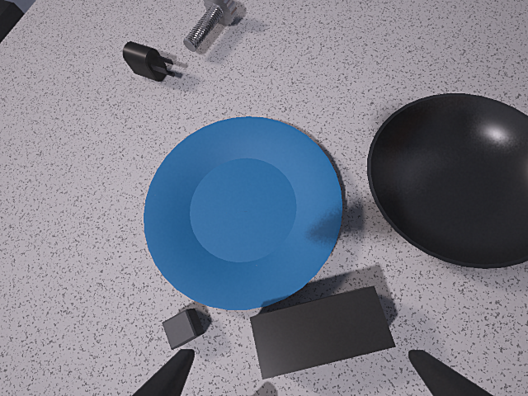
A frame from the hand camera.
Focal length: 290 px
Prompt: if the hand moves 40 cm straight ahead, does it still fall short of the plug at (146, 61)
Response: no

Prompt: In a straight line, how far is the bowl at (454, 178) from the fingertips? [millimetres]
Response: Around 223 mm, I'd say.

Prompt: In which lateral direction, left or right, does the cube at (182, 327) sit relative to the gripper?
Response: Left, I think.

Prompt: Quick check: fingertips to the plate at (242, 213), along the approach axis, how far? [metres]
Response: 0.164 m from the fingertips.

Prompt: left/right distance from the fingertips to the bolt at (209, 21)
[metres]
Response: Probably 0.076 m to the left.

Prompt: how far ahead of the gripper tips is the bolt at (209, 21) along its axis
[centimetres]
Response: 22.7 cm along the approach axis.

